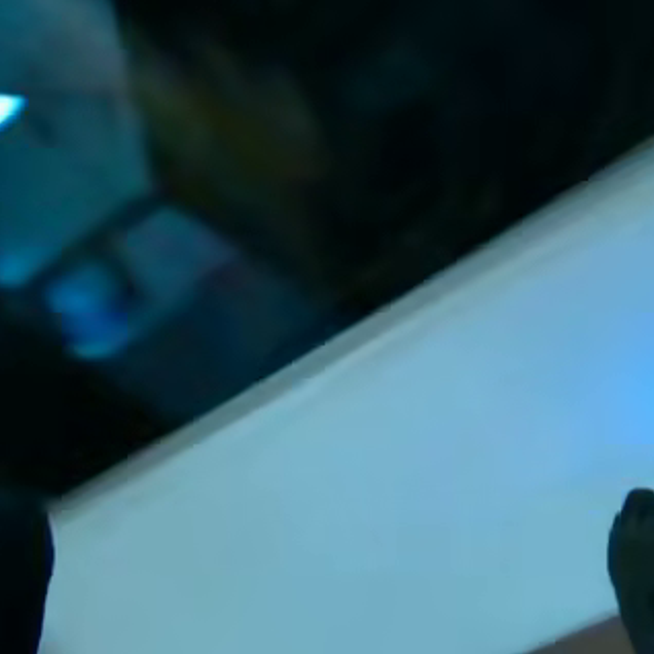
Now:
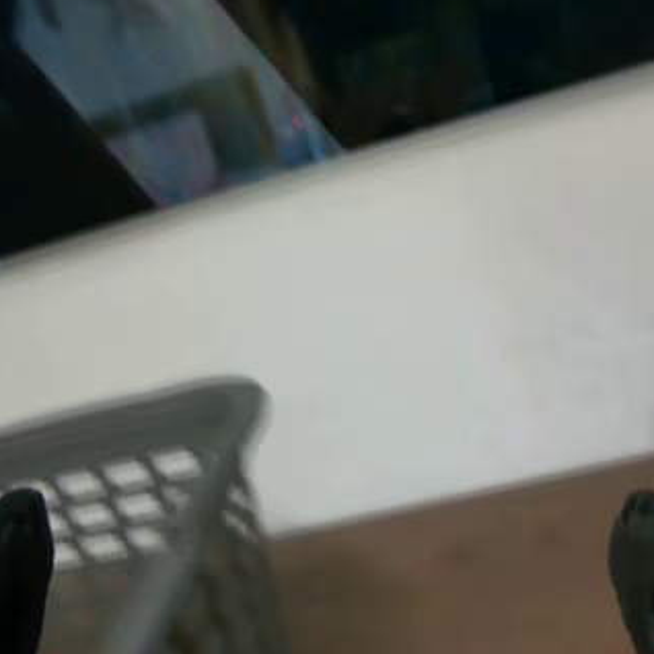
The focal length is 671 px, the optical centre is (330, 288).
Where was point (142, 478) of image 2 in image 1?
out of view
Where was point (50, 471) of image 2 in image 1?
out of view
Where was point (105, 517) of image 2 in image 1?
out of view
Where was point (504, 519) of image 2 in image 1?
out of view
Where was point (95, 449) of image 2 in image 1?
out of view
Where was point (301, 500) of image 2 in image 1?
out of view
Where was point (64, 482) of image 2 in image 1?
out of view
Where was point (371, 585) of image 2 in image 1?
out of view
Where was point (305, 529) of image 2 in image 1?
out of view
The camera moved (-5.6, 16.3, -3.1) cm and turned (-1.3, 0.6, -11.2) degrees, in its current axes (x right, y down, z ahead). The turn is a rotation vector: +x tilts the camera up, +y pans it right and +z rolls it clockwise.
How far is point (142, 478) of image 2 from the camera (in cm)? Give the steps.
In image 1: out of view, so can't triangulate
Estimated depth ≈ 43.4 cm
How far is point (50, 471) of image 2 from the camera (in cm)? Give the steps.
In image 1: out of view, so can't triangulate
Estimated depth ≈ 43.5 cm
